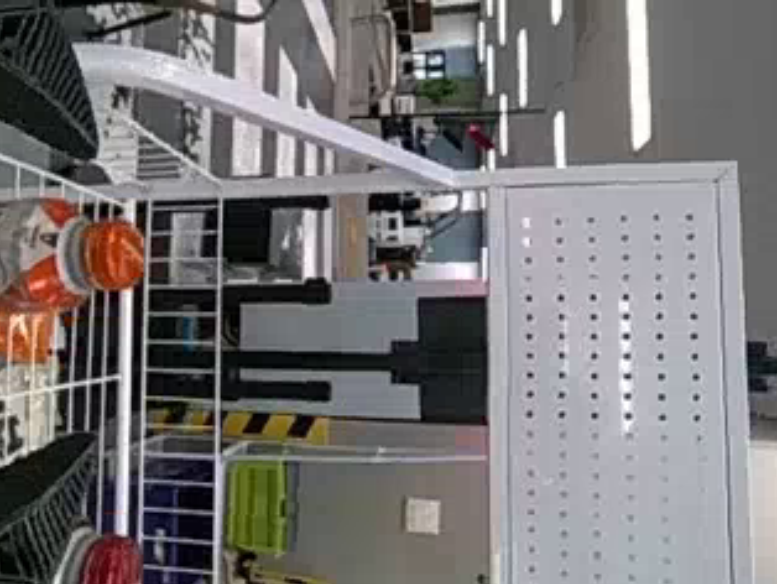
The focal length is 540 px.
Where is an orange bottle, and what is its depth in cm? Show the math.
Location: (18, 256)
Opposite edges: (12, 202), (17, 311)
Apparent span = √((17 - 12)² + (311 - 202)²) = 109 px
Real span ≈ 5.7 cm
Depth = focal length · real span / apparent span = 540 · 5.7 / 109 = 28.2 cm
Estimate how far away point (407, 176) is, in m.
0.43
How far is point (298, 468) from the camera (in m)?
2.00
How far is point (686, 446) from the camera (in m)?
0.42
